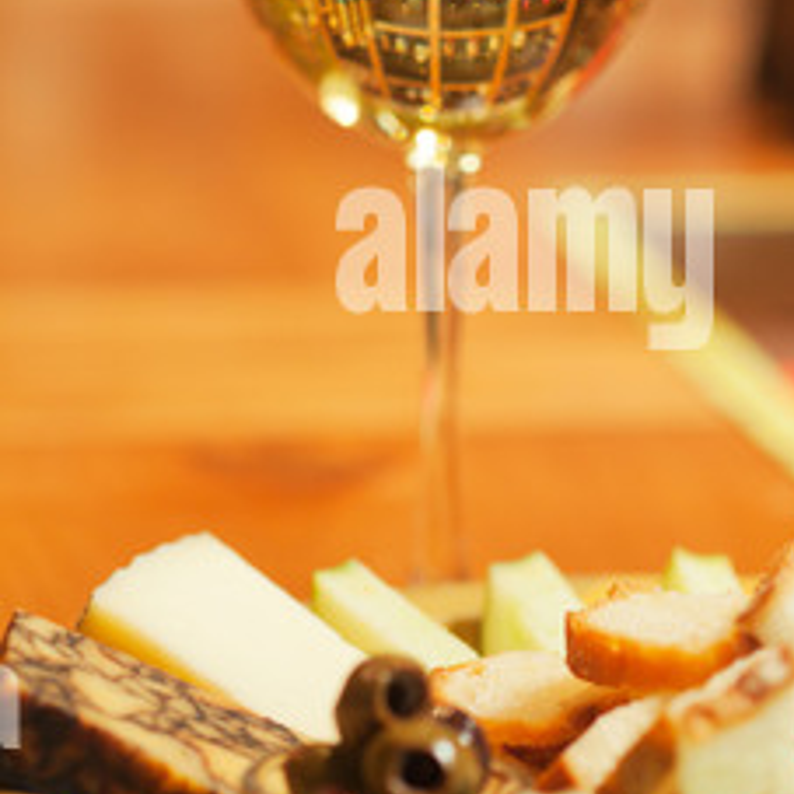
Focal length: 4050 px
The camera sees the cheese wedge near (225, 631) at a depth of 64.9 cm.
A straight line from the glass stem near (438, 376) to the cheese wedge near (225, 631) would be 15.4 cm long.
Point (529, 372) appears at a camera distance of 100.1 cm.
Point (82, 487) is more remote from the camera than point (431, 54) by 12.5 cm.
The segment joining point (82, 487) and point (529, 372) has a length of 15.1 cm.
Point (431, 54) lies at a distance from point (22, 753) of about 21.3 cm.
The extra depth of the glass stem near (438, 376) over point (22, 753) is 20.2 cm.
